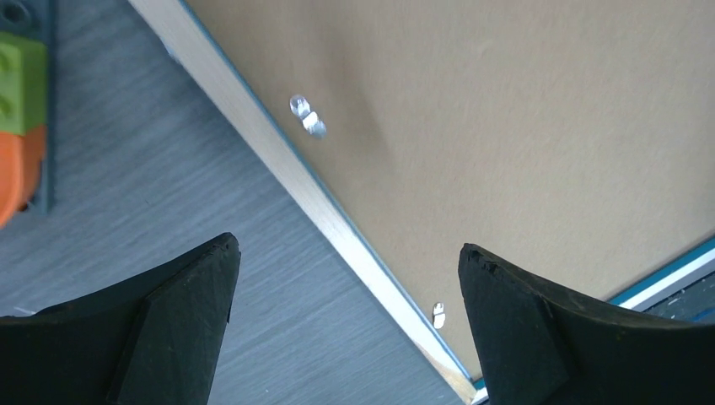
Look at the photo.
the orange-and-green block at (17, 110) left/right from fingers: left: 0.11 m
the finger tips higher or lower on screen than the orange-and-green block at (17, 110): lower
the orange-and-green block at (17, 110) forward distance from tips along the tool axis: 0.02 m
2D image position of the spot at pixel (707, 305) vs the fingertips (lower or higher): lower
